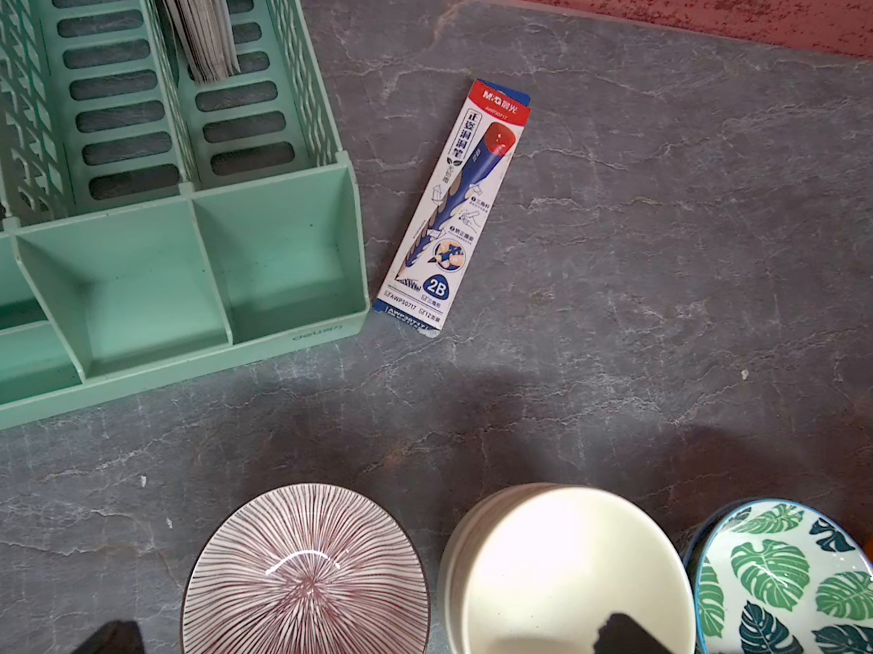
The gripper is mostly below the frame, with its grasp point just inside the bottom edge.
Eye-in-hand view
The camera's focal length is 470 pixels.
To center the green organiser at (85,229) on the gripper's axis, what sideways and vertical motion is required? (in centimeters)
13.5 to the left, 4.3 up
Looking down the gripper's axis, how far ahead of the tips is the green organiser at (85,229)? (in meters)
0.169
